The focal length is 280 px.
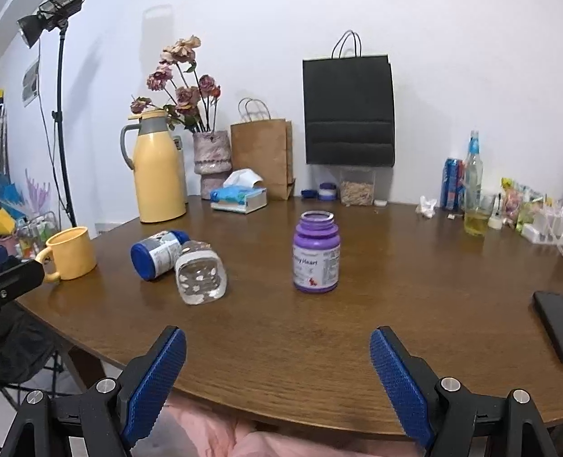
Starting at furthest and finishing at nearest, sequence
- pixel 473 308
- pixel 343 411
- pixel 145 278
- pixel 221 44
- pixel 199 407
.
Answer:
pixel 221 44, pixel 145 278, pixel 199 407, pixel 473 308, pixel 343 411

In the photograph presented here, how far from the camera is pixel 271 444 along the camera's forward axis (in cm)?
27.2

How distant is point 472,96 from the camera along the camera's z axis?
0.654 meters

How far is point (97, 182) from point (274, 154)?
3.380 feet

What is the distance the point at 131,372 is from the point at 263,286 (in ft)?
1.027

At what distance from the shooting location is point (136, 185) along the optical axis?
68.2cm

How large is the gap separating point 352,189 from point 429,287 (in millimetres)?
480

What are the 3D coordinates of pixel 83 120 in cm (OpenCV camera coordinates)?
(-106.6, -61.8, 114.5)

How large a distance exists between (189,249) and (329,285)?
0.192 metres

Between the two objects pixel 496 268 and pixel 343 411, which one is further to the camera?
pixel 496 268

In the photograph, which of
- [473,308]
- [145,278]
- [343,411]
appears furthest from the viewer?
[145,278]

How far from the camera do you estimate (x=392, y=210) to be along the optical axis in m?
0.760

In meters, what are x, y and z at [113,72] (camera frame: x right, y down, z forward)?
(-0.793, -0.775, 0.999)

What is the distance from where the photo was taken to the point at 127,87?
1.007m

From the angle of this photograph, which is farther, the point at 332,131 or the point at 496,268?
the point at 332,131

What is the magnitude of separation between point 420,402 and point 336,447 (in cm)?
27.5

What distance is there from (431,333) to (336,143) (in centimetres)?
59.1

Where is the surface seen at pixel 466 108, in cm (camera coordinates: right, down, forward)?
(58.3, -39.4, 67.8)

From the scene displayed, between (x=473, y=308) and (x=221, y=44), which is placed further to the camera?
(x=221, y=44)

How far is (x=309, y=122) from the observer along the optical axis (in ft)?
2.462

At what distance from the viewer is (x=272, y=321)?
307mm

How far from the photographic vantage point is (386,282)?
378mm

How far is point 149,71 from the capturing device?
952 millimetres
